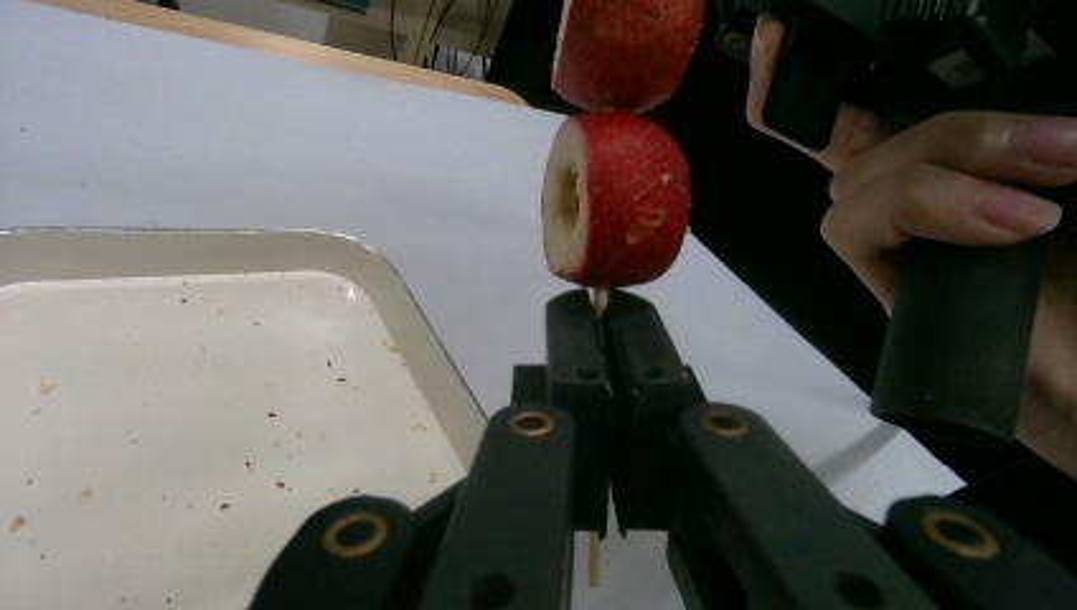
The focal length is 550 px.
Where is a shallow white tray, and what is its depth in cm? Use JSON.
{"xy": [234, 390], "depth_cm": 18.6}
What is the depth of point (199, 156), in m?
0.274
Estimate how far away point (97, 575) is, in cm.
13.5
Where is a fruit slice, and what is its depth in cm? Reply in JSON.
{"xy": [615, 184], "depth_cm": 8.3}
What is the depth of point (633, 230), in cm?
8.4
